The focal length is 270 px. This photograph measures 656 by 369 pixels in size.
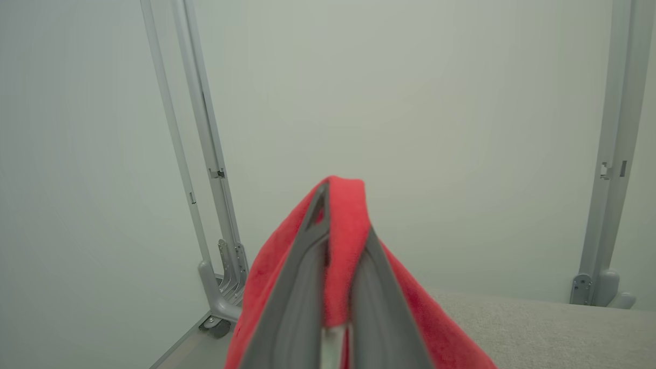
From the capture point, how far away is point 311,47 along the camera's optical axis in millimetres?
647

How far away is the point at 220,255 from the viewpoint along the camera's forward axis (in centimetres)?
90.8

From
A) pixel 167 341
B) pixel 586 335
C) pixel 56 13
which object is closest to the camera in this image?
pixel 586 335

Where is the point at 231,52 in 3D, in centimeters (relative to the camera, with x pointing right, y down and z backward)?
(-26.9, -37.1, -72.3)

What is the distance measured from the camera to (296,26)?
0.643 meters

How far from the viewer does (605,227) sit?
1.819 feet

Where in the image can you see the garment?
[269, 272]

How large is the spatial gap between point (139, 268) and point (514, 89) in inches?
36.84

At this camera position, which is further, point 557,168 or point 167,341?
point 167,341

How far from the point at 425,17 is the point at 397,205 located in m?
0.437

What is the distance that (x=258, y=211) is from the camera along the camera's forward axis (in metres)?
0.861

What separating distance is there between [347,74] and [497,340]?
580 millimetres

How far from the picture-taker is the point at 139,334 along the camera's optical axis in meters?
0.630

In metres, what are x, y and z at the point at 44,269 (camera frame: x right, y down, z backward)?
(-0.520, 0.156, -0.460)

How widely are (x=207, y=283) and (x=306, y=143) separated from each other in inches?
21.07

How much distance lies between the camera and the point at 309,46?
2.122ft

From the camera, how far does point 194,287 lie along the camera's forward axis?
0.786m

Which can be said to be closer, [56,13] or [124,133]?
[56,13]
